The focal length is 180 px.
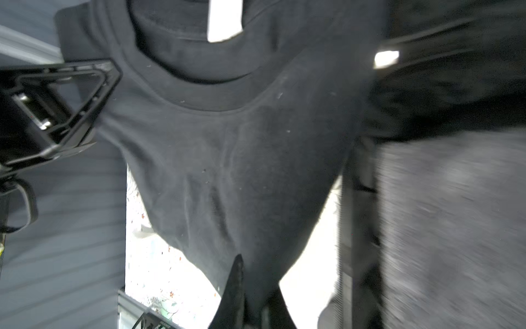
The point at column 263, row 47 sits 5 inches from the camera.
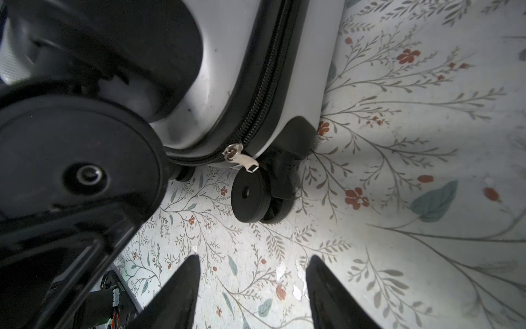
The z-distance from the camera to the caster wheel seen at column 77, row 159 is 3 inches.
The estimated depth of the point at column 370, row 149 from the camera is 7 inches.
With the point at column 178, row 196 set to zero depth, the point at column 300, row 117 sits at -8 inches.
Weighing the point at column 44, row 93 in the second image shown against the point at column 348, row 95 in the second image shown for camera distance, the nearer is the point at column 44, row 93 in the second image shown.
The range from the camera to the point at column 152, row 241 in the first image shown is 22 inches.
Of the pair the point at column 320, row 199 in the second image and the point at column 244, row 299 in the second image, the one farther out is the point at column 244, row 299 in the second image.
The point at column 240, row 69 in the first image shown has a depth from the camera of 5 inches.
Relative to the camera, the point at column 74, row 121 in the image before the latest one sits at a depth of 6 inches.
